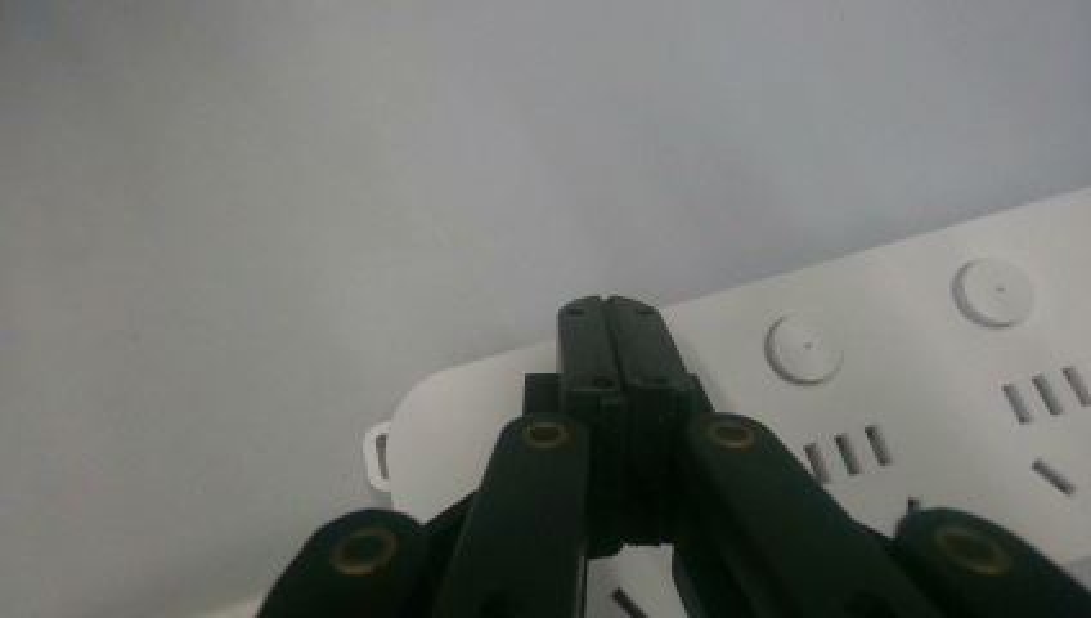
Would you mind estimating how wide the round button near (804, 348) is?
About 0.014 m across.
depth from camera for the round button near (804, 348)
0.112 m, roughly.
